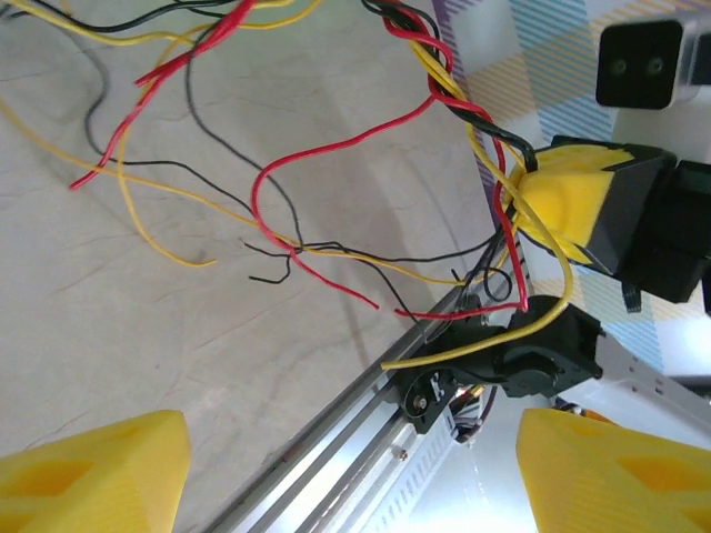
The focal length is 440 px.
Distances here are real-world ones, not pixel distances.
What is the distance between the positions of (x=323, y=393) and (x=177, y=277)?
0.490 feet

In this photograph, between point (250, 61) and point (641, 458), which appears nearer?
point (641, 458)

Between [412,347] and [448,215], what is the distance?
7.23 inches

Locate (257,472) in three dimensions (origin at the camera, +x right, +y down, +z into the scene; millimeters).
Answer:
(-61, 137, 290)

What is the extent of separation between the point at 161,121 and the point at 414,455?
14.27 inches

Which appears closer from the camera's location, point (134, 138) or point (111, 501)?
point (111, 501)

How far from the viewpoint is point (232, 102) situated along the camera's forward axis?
0.314m

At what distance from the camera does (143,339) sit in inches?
9.67

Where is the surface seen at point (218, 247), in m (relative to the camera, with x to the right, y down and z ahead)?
(-0.087, -0.014, 0.290)

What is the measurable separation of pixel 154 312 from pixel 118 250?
0.133ft

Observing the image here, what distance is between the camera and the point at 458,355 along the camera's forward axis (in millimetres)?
428

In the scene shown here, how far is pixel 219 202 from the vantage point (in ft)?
0.969

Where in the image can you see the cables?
(258, 212)

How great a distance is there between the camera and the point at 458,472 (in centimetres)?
48.1

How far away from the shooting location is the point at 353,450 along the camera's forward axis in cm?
36.2

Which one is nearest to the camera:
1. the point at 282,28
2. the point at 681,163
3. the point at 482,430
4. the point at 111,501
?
the point at 111,501

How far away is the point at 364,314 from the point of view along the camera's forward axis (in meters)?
0.397

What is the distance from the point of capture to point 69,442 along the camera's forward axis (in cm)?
7.6
